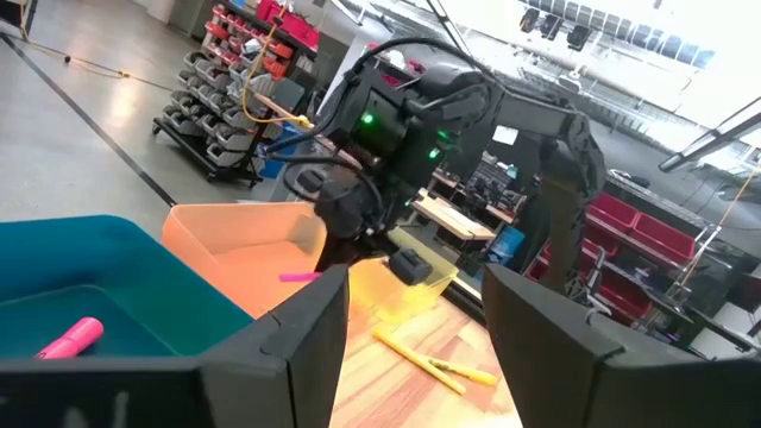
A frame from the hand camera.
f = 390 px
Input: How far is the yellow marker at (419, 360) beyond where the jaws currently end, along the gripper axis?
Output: Approximately 30.4 cm
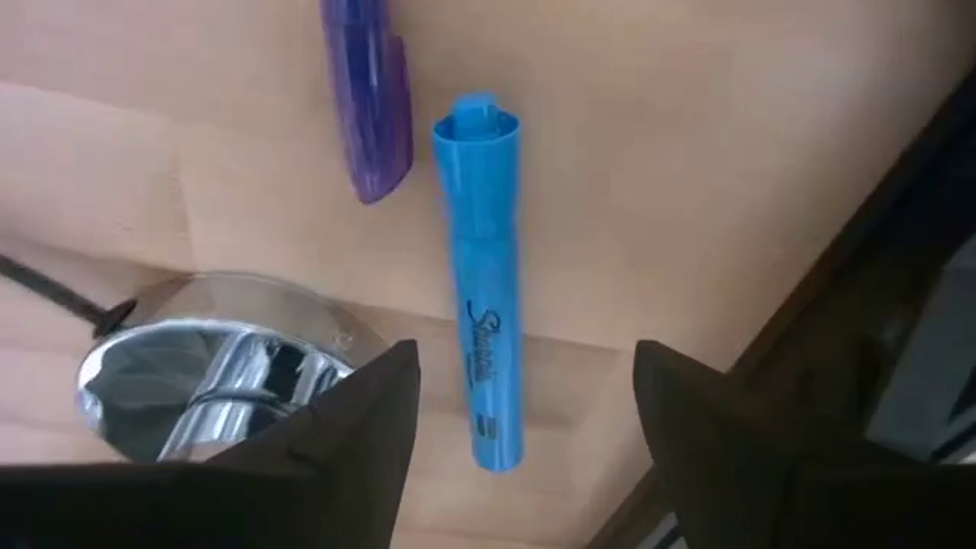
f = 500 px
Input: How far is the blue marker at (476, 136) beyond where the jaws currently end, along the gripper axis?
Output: Approximately 0.7 cm
